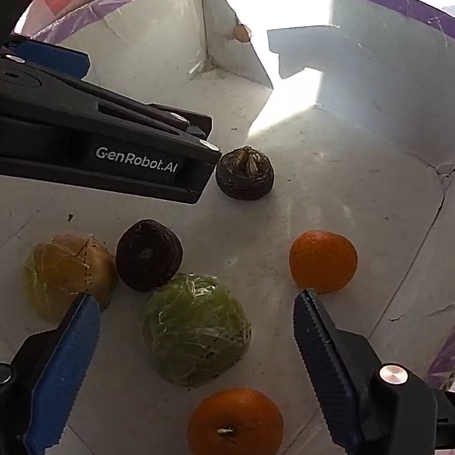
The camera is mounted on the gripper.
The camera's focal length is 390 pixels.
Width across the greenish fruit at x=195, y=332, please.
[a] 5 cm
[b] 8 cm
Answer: [a]
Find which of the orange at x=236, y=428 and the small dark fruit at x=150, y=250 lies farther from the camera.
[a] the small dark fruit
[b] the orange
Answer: [a]
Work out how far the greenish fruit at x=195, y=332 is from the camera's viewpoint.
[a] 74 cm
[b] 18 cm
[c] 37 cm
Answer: [b]
